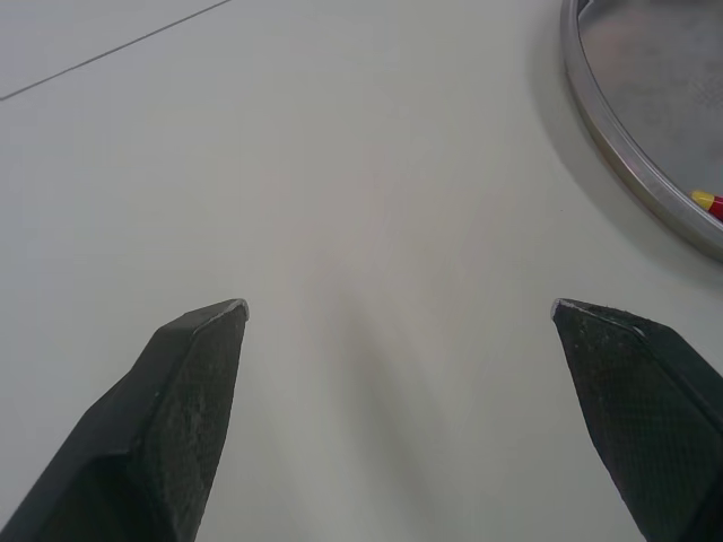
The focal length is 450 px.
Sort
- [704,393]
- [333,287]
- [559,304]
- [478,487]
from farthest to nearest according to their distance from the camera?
[333,287] > [478,487] > [559,304] > [704,393]

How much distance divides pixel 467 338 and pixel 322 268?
0.065 m

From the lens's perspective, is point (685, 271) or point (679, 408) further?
point (685, 271)

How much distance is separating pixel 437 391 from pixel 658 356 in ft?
0.339

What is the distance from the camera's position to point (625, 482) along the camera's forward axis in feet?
0.245

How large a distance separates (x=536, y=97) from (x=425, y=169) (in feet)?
0.202

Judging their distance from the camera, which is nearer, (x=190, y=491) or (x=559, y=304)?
(x=190, y=491)

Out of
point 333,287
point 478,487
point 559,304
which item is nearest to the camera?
point 559,304

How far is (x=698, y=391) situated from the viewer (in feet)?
0.199

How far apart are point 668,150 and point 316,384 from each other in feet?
0.569

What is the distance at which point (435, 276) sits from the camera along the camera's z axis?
0.179m

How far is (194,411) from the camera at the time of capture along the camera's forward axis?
69mm

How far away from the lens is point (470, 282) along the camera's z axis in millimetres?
175

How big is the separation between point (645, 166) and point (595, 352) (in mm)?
120

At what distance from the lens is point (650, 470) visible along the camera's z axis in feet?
0.224

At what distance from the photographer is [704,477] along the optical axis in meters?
0.059

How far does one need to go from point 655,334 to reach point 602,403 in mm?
17

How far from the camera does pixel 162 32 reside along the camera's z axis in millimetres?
252

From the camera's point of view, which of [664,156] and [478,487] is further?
[664,156]

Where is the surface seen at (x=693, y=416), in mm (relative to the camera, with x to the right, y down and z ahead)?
(44, 20, 60)

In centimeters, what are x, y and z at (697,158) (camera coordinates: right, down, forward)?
(13.5, -4.7, 18.1)

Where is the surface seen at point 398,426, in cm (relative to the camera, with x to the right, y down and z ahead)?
(1.1, 5.7, 16.2)

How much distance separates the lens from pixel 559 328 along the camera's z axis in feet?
0.325
